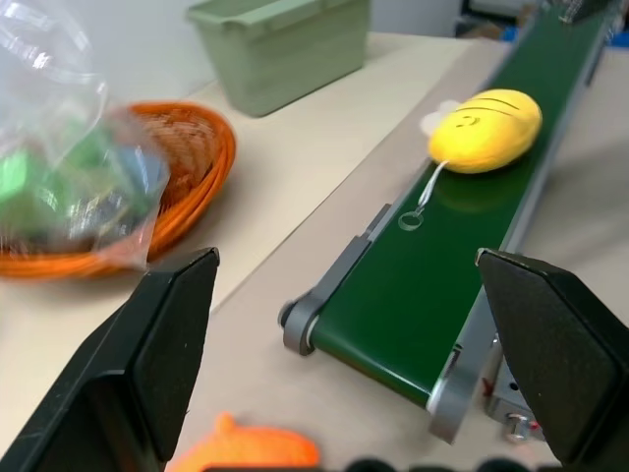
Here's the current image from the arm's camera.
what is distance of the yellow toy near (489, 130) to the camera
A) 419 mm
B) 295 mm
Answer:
B
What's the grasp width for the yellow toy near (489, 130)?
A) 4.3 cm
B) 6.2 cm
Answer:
B
